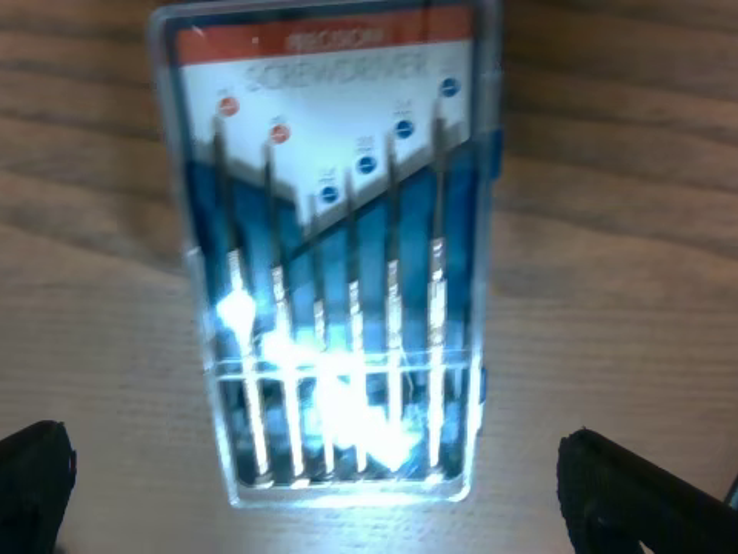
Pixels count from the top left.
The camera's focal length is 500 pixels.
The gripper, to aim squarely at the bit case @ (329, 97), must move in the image up.
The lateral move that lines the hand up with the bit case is 4 mm to the right.
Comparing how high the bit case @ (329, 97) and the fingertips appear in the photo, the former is higher.
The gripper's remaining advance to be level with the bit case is 50 mm.
